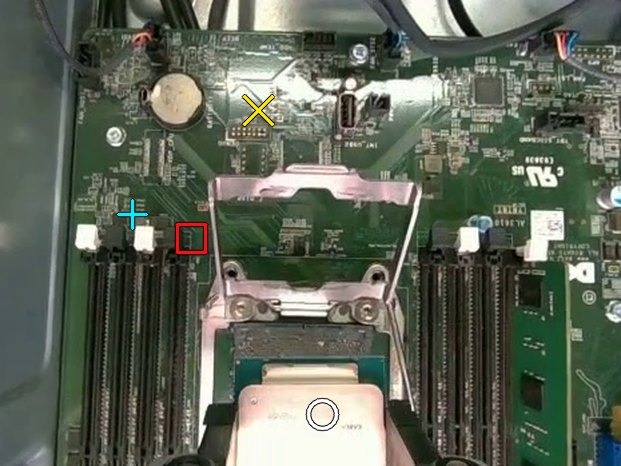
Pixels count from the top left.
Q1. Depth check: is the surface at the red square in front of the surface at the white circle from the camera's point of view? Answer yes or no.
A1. No.

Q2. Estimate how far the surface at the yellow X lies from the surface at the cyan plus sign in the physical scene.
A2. 2.5 inches.

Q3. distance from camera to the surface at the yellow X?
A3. 8.1 inches.

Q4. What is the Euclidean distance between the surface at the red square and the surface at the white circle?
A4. 3.3 inches.

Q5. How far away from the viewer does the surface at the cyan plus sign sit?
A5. 7.9 inches.

